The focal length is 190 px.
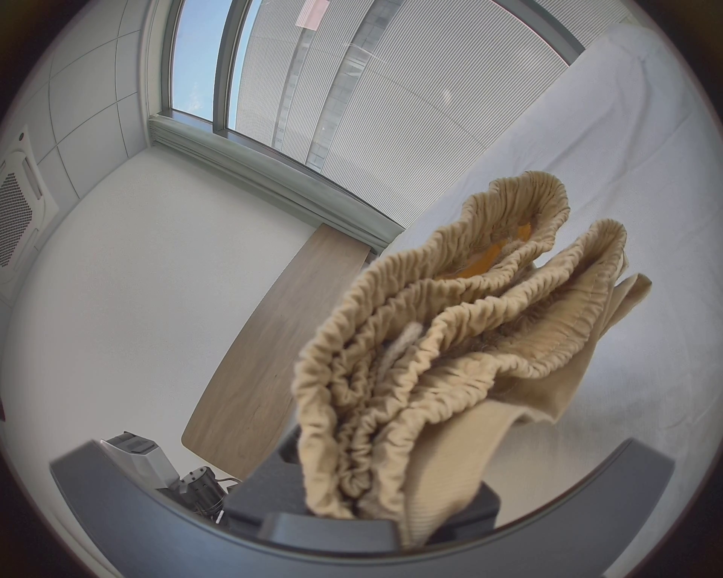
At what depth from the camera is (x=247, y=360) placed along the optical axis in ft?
2.636

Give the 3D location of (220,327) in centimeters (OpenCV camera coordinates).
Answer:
(-70.5, 19.2, 84.8)

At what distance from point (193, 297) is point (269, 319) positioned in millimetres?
448

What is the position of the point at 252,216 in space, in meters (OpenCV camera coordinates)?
(-0.745, -0.503, 1.189)

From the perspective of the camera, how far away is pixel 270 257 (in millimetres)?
1126

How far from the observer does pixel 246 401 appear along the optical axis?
0.718m

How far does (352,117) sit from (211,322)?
1.303 m

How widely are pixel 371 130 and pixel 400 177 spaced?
1.006ft

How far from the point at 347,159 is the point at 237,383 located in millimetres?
1339

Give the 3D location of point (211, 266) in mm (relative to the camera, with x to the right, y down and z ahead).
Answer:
(-855, -134, 946)

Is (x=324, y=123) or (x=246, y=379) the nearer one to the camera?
(x=246, y=379)

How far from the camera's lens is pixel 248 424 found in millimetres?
675

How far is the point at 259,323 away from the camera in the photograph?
89.8cm

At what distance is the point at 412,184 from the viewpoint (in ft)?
3.374

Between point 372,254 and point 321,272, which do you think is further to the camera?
point 372,254

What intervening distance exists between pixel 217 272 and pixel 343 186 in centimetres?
94.9

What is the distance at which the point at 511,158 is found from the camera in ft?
1.371

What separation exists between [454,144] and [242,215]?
4.396 ft

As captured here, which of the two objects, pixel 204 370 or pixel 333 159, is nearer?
pixel 204 370

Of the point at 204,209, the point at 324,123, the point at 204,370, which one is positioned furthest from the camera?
the point at 204,209

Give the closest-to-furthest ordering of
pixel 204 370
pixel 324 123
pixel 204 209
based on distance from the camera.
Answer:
pixel 204 370
pixel 324 123
pixel 204 209

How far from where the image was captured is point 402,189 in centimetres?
107.9

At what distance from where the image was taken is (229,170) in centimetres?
110.6
